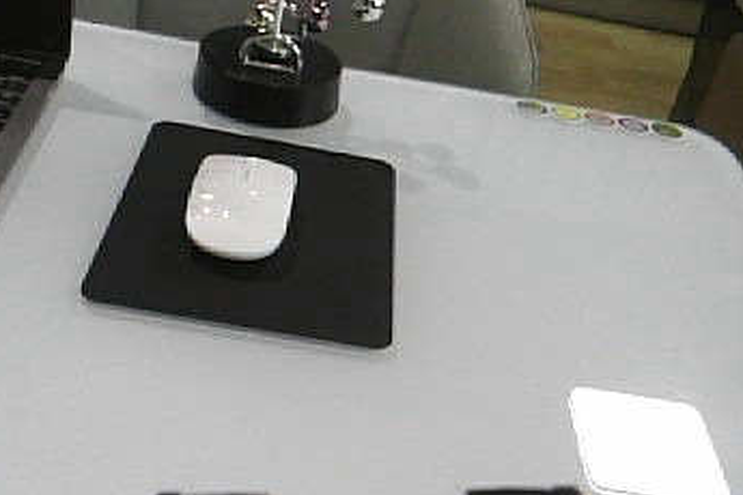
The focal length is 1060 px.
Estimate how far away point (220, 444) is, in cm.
47.6
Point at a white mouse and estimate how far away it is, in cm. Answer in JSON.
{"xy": [244, 194], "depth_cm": 60.8}
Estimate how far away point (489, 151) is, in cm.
76.8
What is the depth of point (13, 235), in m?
0.58
